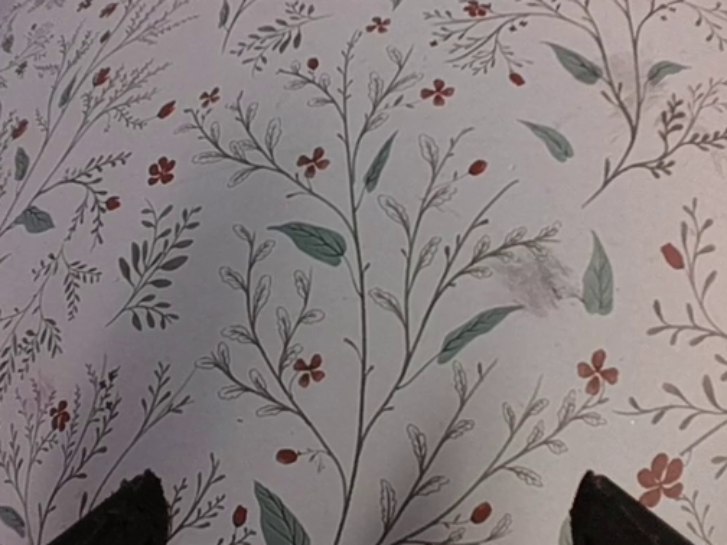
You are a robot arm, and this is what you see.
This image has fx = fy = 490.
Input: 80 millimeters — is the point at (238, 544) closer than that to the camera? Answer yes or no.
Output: no
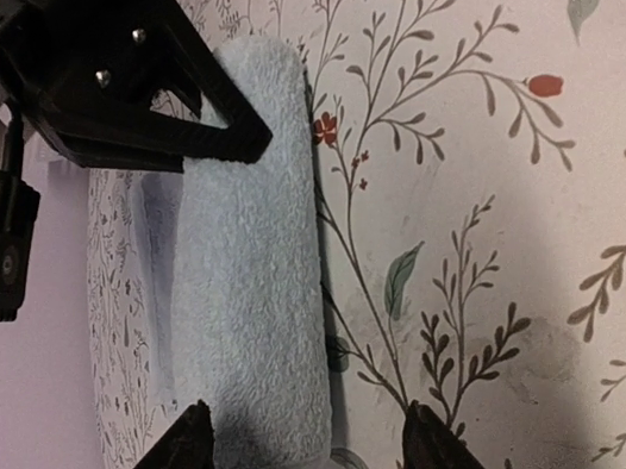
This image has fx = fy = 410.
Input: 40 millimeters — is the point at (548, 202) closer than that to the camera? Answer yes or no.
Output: no
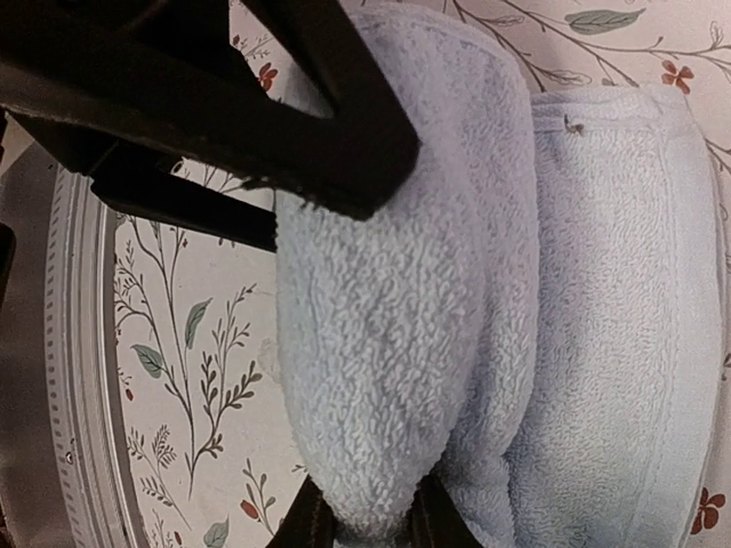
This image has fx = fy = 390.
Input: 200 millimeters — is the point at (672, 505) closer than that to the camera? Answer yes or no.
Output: yes
